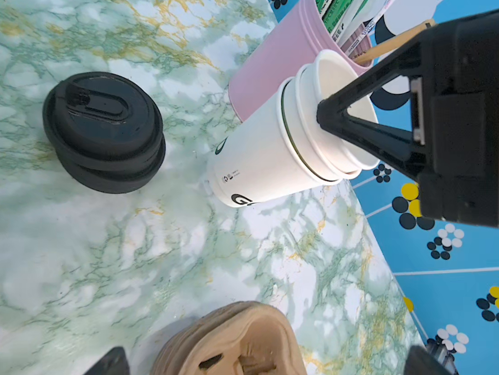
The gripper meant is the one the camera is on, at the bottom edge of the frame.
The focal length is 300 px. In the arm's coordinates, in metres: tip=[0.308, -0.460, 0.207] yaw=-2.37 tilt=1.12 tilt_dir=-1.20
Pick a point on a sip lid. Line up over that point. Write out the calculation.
Sip lid: at (102, 117)
Going straight down, the gripper lands at: (96, 368)
Gap right in the image ~ -0.047 m
Gap up in the image ~ 0.161 m
Image right, in the arm's axes = (cos(yaw), sin(yaw)) = (cos(-2.37), sin(-2.37)) = (-0.717, -0.697)
Image up, in the arm's axes = (-sin(yaw), cos(yaw)) = (0.697, -0.717)
Move = gap right * image right + gap up * image up = -0.047 * (-0.717, -0.697) + 0.161 * (0.697, -0.717) = (0.146, -0.083) m
Target = tip + move = (0.308, -0.460) + (0.146, -0.083) = (0.454, -0.543) m
Distance to move = sqrt(0.146**2 + (-0.083)**2) = 0.168 m
Already lined up (within 0.02 m)? 0.168 >= 0.02, so no
